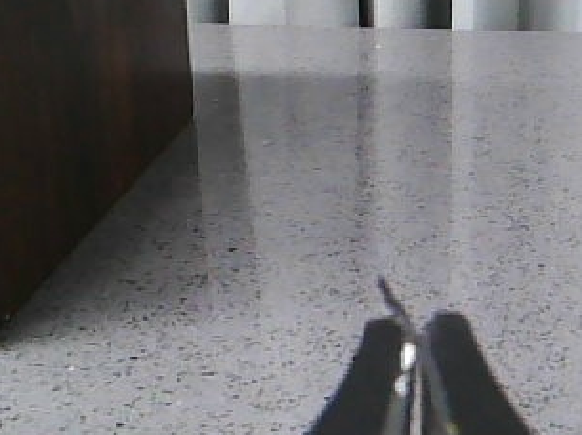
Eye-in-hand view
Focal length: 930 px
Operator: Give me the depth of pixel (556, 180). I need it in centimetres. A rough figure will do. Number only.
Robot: 45
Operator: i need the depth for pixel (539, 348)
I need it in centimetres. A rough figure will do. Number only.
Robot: 31
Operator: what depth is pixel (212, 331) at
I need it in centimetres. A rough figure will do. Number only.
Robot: 34
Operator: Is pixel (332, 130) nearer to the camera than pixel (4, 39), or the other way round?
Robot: pixel (4, 39)
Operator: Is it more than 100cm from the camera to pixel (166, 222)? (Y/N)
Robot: N.
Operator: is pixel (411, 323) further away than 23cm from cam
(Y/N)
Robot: Y.
